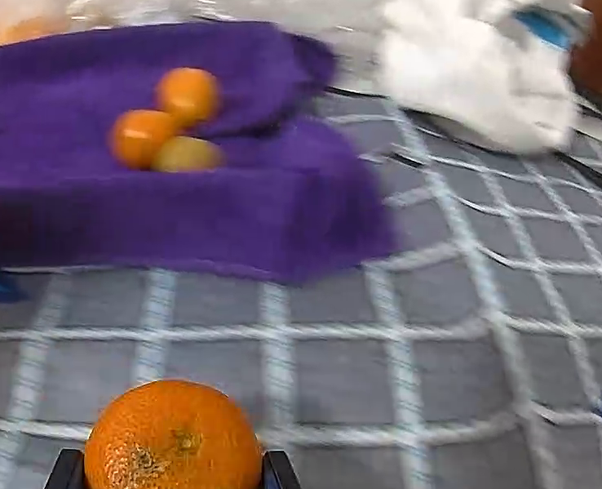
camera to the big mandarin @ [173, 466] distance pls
Around 92 millimetres.
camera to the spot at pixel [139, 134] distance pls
Around 224 millimetres.
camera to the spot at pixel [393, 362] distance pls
Around 171 millimetres.
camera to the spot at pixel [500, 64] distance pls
Around 264 millimetres.
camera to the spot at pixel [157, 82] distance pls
Around 320 millimetres.
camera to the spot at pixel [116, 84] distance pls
Around 321 millimetres.
